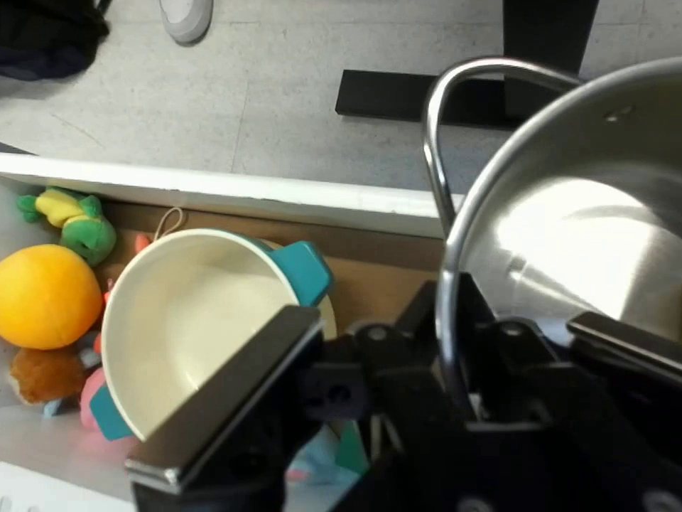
Query: Need the camera-distance difference: point column 11, row 444 minus point column 418, row 453. I need it in cm. Reply in plain English.
Result: Just about 20.8 cm.
Query: What's the camera's distance to point column 200, row 126? I need it in cm. Reply in plain English.
Result: I'd estimate 98.2 cm.
Query: distance camera point column 572, row 22
I need it in cm. Reply in plain English.
Result: It's roughly 45.1 cm from the lens.
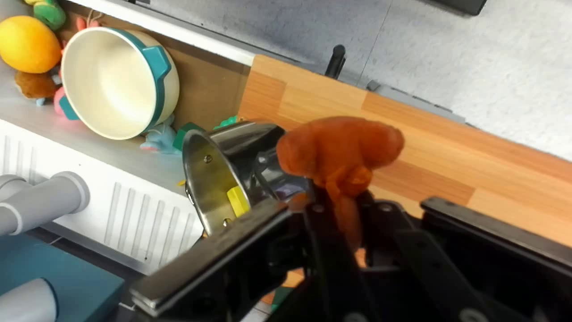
Query: Need the camera-distance difference: point column 174, row 174 minus the orange plush toy located at column 340, row 147. I need it in cm. Reply in plain English.
Result: Just about 23.9 cm.
Query: What's the camera's distance to point column 520, row 218? I need it in cm. Reply in plain English.
Result: I'd estimate 30.7 cm.
Query: distance camera point column 478, row 52
I need it in cm. Reply in plain English.
Result: It's roughly 80.6 cm from the lens.
